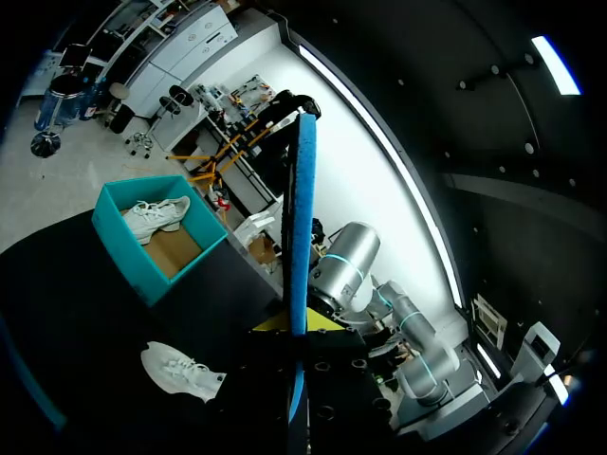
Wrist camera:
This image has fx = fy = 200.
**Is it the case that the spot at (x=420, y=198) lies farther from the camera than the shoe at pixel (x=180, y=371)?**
yes

